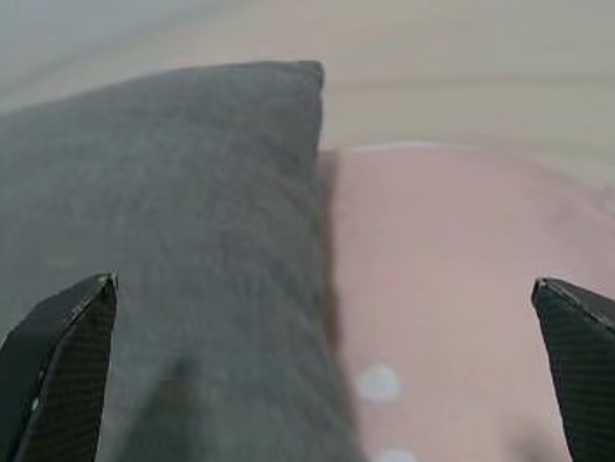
> In this picture, how far from the camera is pixel [577, 132]?
47.1cm, roughly.
> whats closer to the camera pixel [317, 202] or pixel [75, 186]
Pixel [75, 186] is nearer.
> Is pixel [304, 202] farther from the camera than pixel [202, 403], or is it the other way around?
I think pixel [304, 202].
> If you measured straight from pixel [202, 403] to pixel [292, 212] with a ruler, what would you get?
Approximately 8.2cm.
